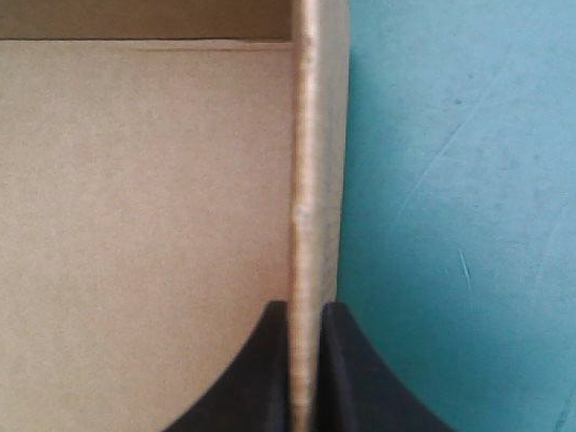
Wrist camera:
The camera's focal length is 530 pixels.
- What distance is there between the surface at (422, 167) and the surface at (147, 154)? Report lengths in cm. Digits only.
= 9.9
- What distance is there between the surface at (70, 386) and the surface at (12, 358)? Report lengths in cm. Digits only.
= 2.6
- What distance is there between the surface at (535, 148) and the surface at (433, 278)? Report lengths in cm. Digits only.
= 5.4
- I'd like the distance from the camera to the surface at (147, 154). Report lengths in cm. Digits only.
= 19.5
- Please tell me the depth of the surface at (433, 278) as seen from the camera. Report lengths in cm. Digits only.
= 17.9
